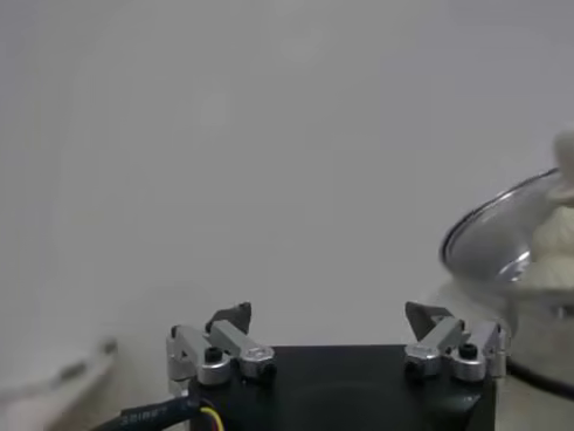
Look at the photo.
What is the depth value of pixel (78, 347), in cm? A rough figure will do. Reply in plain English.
Pixel (78, 347) has a depth from the camera of 65 cm.

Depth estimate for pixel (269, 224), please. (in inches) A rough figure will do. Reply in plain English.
The range from the camera to pixel (269, 224) is 24 in.

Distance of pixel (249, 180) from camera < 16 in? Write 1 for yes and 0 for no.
0

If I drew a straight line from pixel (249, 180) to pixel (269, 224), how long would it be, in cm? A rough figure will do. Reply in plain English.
The estimated distance from pixel (269, 224) to pixel (249, 180) is 7 cm.

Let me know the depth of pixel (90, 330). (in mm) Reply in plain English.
The depth of pixel (90, 330) is 646 mm.

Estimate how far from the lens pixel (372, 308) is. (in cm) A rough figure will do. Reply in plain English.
From the viewpoint of this photo, pixel (372, 308) is 61 cm away.

